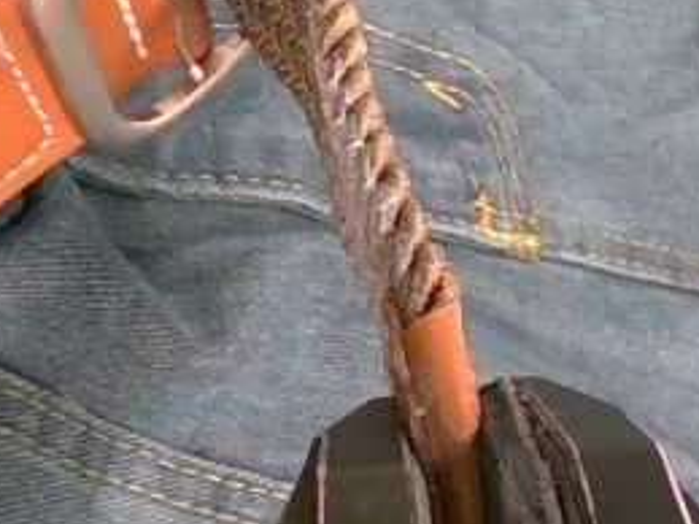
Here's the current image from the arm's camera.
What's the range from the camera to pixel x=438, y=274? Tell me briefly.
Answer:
From the viewpoint of this photo, pixel x=438, y=274 is 0.086m away.
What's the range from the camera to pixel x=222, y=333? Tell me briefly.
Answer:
From the viewpoint of this photo, pixel x=222, y=333 is 0.184m away.
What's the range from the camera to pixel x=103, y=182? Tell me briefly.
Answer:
From the viewpoint of this photo, pixel x=103, y=182 is 0.184m away.
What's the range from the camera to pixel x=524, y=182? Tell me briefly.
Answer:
From the viewpoint of this photo, pixel x=524, y=182 is 0.236m away.
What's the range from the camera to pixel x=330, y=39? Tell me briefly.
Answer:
From the viewpoint of this photo, pixel x=330, y=39 is 0.111m away.
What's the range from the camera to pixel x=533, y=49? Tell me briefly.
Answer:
From the viewpoint of this photo, pixel x=533, y=49 is 0.255m away.
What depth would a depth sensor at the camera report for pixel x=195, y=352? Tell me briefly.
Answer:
The z-distance from the camera to pixel x=195, y=352 is 0.181m.
